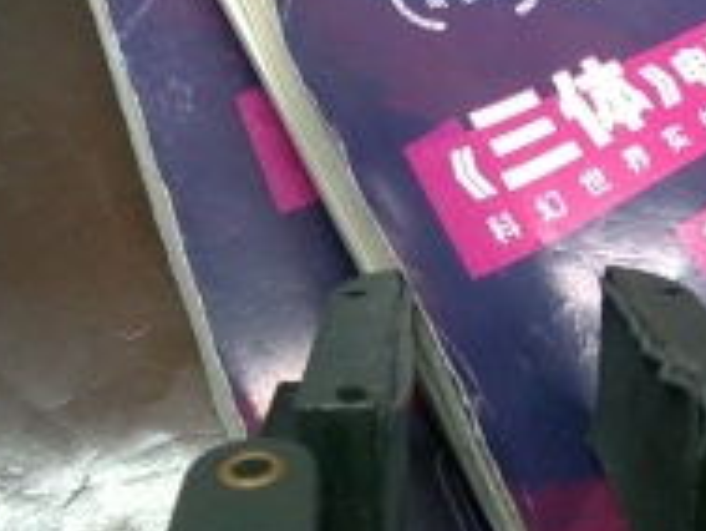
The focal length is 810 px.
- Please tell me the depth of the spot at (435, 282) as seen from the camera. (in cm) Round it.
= 10
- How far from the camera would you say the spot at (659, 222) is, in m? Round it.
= 0.12
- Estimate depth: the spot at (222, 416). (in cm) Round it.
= 11
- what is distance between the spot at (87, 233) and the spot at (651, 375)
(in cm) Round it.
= 9
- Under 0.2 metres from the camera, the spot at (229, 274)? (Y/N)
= Y
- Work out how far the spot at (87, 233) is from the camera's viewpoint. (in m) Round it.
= 0.13
